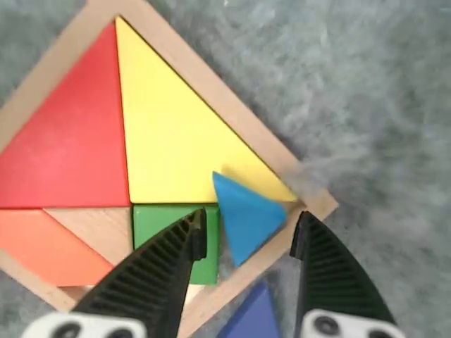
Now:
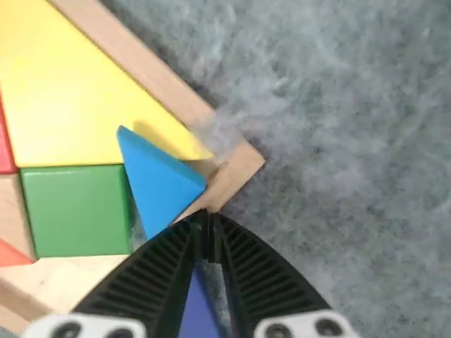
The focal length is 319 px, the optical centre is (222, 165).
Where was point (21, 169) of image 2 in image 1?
[134, 204]
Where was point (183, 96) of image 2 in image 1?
[274, 148]
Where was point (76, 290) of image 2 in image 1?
hidden
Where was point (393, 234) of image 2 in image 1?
[440, 269]
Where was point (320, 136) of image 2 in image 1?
[384, 183]
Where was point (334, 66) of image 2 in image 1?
[401, 125]
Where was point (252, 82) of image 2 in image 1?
[330, 136]
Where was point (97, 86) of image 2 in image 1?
[204, 138]
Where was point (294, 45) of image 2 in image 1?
[369, 106]
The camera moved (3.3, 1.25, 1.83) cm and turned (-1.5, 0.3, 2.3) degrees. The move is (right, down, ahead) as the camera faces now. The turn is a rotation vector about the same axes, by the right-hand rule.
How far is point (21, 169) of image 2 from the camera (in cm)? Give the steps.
Match in image 1: (134, 204)
Lens distortion: small
With the camera's turn undone = (134, 204) rotated by (1.5, -0.3, -2.3) degrees = (134, 199)
Parallax in x = 134 - 21 = 113 px
Pixels from centre = 134 - 222 = -88 px
Depth = (focal length × move right - pixels from centre × move ahead) / parallax = (319 × 3.3 - (-88) × 1.83) / 113 = (1052.7 - (-161.04)) / 113 = 1213.74 / 113 = 10.7 cm
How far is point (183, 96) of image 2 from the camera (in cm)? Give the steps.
Match in image 1: (274, 148)
Lens distortion: small
With the camera's turn undone = (274, 148) rotated by (1.5, -0.3, -2.3) degrees = (271, 138)
Parallax in x = 271 - 183 = 88 px
Pixels from centre = 271 - 222 = 49 px
Depth = (focal length × move right - pixels from centre × move ahead) / parallax = (319 × 3.3 - 49 × 1.83) / 88 = (1052.7 - 89.67) / 88 = 963.03 / 88 = 10.9 cm
